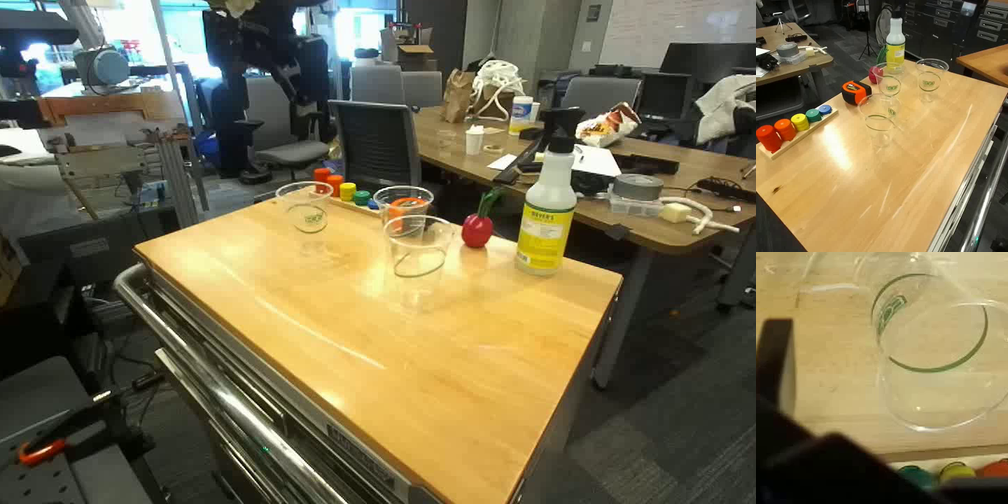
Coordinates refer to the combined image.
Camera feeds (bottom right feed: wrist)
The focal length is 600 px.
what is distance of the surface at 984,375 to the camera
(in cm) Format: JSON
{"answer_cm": 48.9}
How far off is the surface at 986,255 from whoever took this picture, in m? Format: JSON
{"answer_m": 0.425}
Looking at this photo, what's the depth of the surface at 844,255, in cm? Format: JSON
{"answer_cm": 39.6}
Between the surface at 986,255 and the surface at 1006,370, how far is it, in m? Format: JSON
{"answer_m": 0.108}
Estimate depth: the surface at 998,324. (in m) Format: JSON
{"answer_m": 0.461}
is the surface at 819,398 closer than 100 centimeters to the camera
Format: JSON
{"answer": true}
